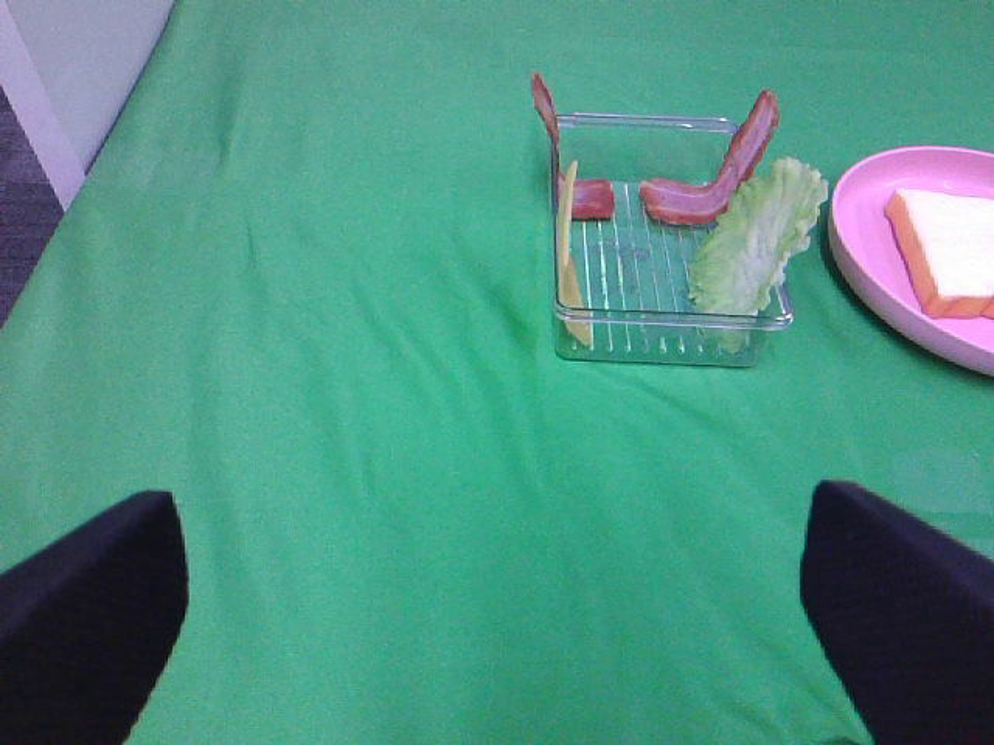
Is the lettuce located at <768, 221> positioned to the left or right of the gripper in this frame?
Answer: right
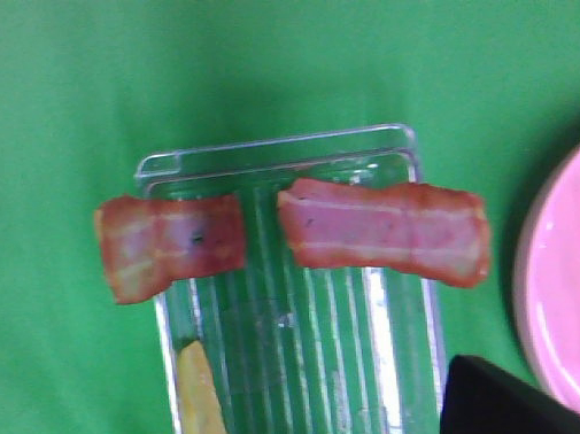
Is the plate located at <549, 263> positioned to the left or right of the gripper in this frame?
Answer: right
